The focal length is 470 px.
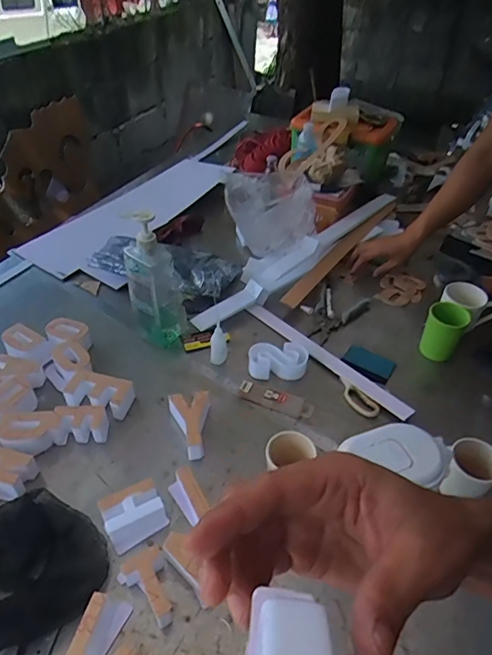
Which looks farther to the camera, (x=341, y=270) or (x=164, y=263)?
(x=341, y=270)

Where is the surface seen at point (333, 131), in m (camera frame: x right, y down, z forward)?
(0.276, -0.621, 1.493)

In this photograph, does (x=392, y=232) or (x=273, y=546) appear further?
(x=392, y=232)

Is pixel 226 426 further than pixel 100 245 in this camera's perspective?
No

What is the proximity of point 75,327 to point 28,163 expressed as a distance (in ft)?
5.056

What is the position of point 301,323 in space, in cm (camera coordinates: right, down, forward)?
(12.9, -0.9, 109.7)

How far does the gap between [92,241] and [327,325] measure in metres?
0.654

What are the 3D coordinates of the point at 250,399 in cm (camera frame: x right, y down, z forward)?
(0.9, 13.5, 88.0)

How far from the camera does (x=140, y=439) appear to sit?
838mm

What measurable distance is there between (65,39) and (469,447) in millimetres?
2446

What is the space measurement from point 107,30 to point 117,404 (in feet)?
7.735

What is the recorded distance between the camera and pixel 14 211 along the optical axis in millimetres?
2088

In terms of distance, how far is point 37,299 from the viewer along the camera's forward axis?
110.5cm

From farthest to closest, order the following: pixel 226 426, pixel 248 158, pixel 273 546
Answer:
pixel 248 158, pixel 226 426, pixel 273 546

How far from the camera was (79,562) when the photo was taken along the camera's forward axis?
0.646m

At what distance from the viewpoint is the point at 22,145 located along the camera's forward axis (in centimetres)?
204.1

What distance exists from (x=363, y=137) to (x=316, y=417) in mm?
990

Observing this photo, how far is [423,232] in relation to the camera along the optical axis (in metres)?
1.217

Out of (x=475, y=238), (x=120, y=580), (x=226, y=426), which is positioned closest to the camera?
(x=120, y=580)

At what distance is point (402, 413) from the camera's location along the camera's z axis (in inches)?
33.48

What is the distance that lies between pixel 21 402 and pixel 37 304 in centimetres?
34.3

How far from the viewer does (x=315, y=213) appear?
125.1 cm

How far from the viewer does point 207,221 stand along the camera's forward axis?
133.8 centimetres
